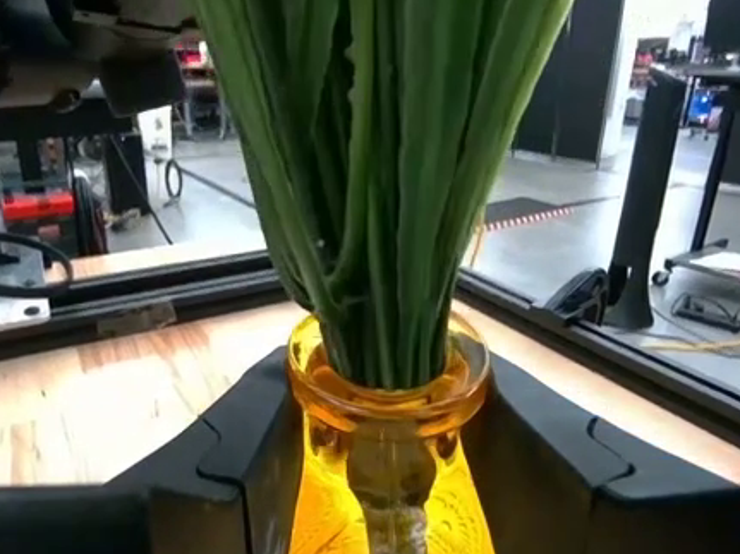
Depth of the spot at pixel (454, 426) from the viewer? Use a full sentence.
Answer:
The distance between the lens and the spot at pixel (454, 426) is 8.2 centimetres.
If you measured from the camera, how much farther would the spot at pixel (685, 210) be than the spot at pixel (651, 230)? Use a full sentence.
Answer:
The spot at pixel (685, 210) is farther from the camera than the spot at pixel (651, 230) by 117.3 centimetres.
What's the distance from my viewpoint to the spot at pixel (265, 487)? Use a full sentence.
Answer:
Relative to the camera, the spot at pixel (265, 487) sits at a depth of 6.8 centimetres.
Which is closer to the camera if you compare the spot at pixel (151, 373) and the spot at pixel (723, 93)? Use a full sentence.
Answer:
Depth-wise, of the spot at pixel (151, 373) and the spot at pixel (723, 93), the nearer is the spot at pixel (151, 373).
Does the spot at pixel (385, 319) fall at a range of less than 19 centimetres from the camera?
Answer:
yes
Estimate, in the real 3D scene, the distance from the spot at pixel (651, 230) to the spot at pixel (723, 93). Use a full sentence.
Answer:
A straight line from the spot at pixel (651, 230) to the spot at pixel (723, 93) would be 83.7 centimetres long.
